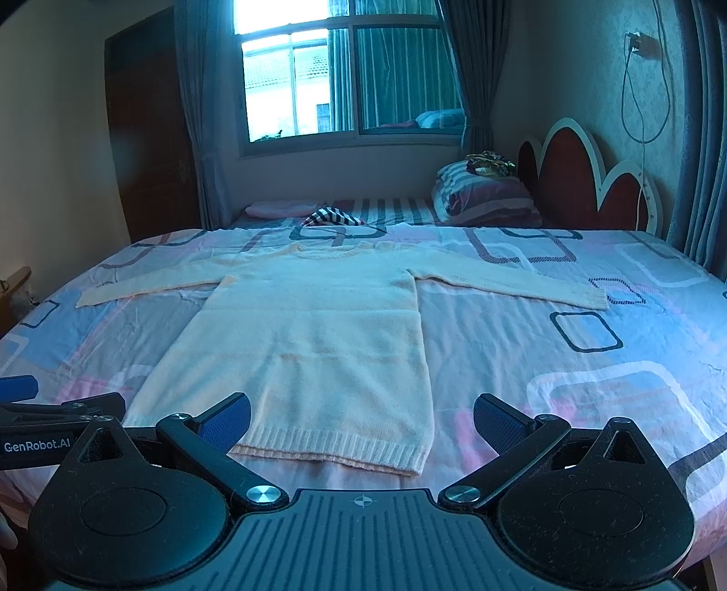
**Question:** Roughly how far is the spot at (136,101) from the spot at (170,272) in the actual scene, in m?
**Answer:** Close to 2.348 m.

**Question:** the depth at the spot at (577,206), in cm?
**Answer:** About 134.7 cm.

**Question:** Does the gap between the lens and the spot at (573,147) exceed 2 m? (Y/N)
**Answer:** N.

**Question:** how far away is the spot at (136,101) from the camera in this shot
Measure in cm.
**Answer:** The camera is 181.6 cm from the spot at (136,101).

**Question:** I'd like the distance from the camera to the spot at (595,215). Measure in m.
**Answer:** It's roughly 1.206 m from the lens.

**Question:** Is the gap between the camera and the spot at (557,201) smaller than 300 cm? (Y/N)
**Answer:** Y.

